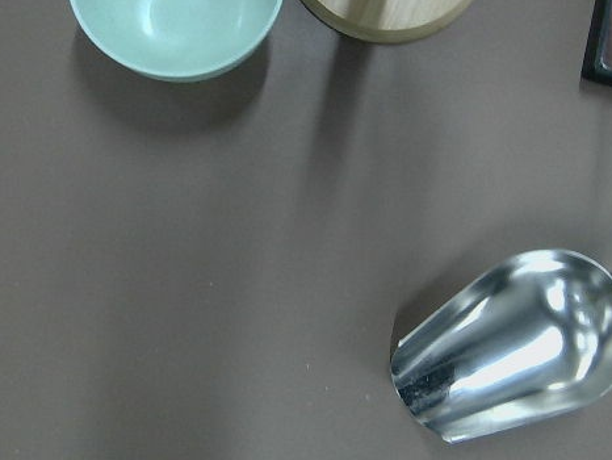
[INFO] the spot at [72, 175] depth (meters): 0.403
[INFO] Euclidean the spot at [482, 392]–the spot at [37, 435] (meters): 0.282
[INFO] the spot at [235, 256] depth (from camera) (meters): 0.406
